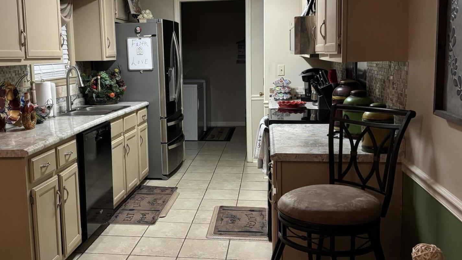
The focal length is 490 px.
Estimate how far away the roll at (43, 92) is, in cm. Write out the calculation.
Edge pixels: (43, 81), (43, 105)
Physical span ≈ 20.4 cm
Span in the image = 105 − 81 = 24 px
Distance from the camera = focal length × physical span ÷ span in the image = 490 × 20.4 ÷ 24 = 416.5 cm
